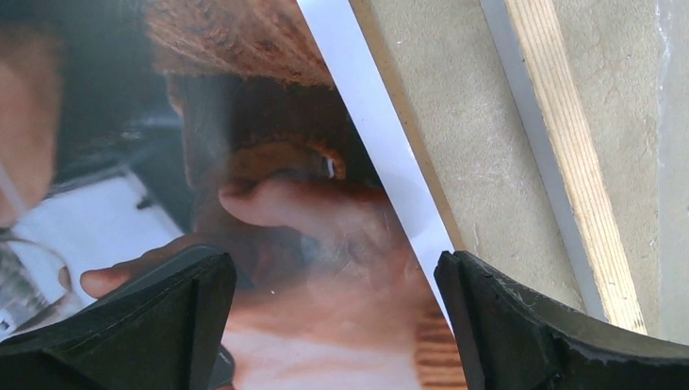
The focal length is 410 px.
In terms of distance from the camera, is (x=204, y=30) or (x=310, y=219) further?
(x=310, y=219)

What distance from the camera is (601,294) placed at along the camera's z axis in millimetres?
182

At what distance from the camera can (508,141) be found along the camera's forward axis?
0.162 metres

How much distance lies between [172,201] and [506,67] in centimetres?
14.1

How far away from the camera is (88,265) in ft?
0.570

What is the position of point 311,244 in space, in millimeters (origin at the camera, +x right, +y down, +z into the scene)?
(-14, 21, 173)

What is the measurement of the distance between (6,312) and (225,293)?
115mm

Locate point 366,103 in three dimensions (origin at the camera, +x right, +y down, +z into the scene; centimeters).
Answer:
(0.8, -3.4, 15.1)

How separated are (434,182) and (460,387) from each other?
0.112 metres

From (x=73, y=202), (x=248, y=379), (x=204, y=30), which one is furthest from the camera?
(x=248, y=379)

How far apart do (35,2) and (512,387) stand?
0.602ft

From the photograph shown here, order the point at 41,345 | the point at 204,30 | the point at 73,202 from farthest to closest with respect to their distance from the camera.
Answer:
1. the point at 73,202
2. the point at 204,30
3. the point at 41,345

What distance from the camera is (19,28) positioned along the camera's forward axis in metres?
0.140

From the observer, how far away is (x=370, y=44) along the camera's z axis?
145 mm

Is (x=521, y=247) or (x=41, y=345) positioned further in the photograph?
(x=521, y=247)

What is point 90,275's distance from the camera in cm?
17.6

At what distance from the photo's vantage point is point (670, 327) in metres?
0.199

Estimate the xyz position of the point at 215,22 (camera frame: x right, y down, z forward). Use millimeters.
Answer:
(-44, -59, 140)

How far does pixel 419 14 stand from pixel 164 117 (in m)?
0.101

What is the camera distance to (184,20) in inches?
5.50

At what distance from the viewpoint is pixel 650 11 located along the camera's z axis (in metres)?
0.146

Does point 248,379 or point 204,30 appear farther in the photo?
point 248,379
